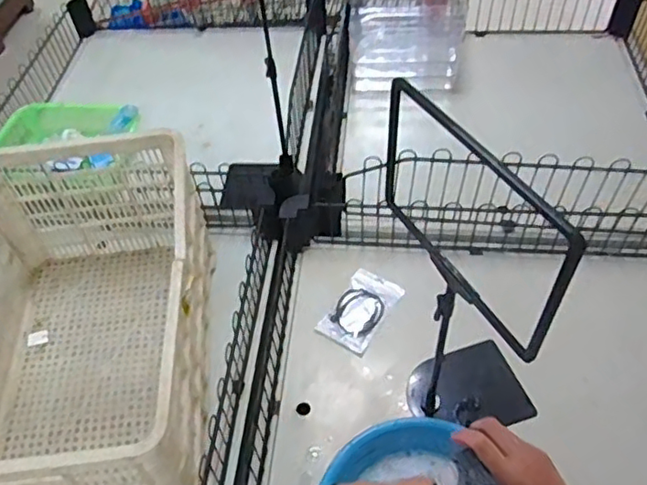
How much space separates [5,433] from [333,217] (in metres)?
0.745

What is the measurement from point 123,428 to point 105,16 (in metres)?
1.463

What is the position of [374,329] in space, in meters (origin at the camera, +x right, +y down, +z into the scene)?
(0.098, 0.167, 1.151)

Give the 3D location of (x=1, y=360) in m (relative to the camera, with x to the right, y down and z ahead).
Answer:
(-0.606, 0.221, 1.099)

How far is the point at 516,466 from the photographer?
24.89 inches

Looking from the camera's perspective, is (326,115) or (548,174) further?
(326,115)

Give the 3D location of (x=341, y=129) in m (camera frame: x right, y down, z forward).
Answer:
(0.048, -0.302, 1.599)

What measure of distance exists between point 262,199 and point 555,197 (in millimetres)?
593

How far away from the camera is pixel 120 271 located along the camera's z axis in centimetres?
127.8

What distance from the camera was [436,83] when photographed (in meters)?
1.771

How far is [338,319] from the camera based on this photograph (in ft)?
3.814

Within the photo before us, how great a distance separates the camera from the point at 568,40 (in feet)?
5.850

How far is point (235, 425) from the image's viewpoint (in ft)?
3.378

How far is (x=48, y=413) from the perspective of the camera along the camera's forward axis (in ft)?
3.525

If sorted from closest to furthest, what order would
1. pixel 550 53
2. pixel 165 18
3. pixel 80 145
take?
pixel 80 145 < pixel 550 53 < pixel 165 18

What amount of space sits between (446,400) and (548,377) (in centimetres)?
18.3

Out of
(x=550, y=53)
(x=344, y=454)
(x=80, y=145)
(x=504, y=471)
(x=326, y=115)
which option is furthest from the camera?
(x=550, y=53)

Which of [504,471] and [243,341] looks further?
[243,341]

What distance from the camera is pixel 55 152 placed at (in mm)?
1057

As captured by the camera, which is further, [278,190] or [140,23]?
[140,23]

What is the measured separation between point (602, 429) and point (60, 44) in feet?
5.979

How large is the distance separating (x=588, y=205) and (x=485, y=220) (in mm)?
194

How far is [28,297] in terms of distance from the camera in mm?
1221
